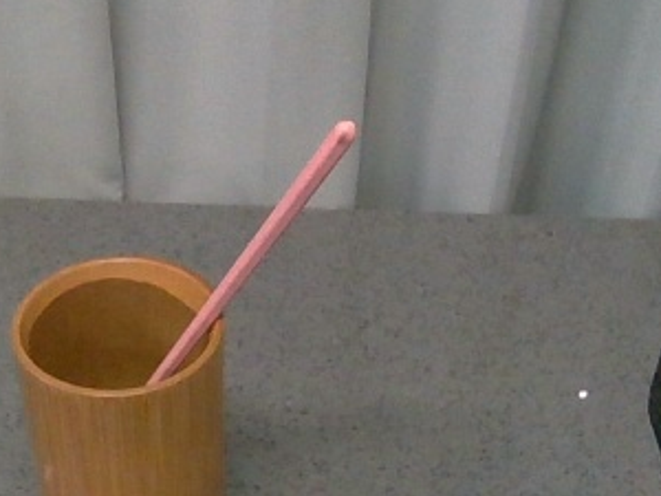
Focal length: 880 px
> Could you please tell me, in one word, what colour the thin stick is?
Pink
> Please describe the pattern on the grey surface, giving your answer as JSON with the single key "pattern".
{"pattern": "speckled"}
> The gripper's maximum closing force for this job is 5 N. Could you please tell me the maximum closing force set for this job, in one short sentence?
The maximum closing force is 5 N.
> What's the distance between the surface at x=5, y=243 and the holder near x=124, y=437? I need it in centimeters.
Around 30.0 centimeters, point to point.
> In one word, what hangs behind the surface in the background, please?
Curtain
